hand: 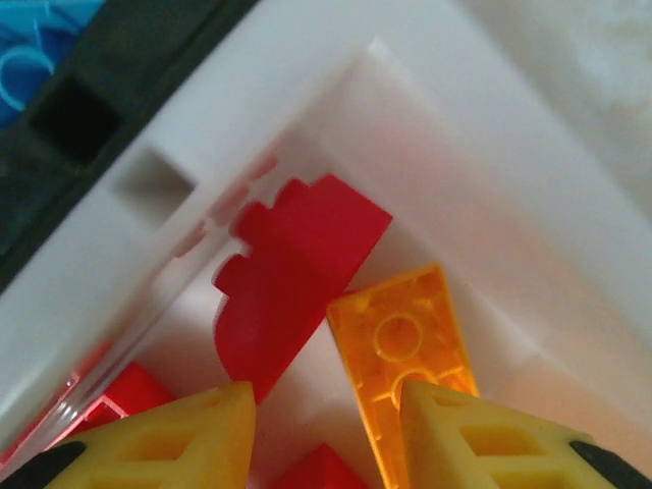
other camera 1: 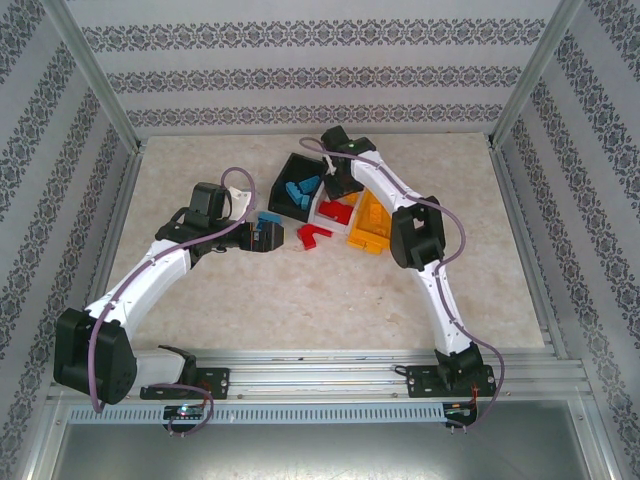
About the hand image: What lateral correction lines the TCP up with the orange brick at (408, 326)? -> right: 2 centimetres
